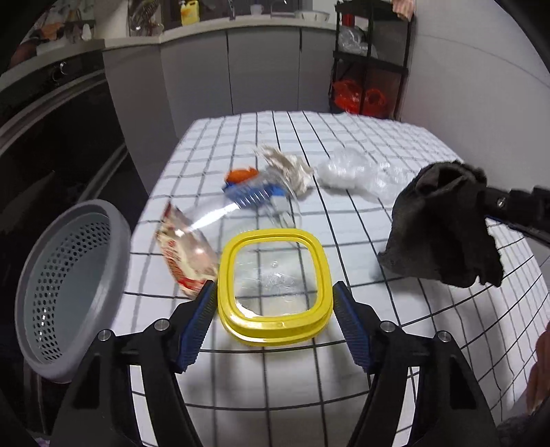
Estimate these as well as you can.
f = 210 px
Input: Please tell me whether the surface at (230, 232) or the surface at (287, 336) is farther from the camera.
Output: The surface at (230, 232).
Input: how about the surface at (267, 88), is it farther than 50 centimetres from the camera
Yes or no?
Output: Yes.
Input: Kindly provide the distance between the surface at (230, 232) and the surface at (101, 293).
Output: 14.8 centimetres.
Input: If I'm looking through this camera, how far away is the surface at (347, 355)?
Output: 13.6 centimetres.
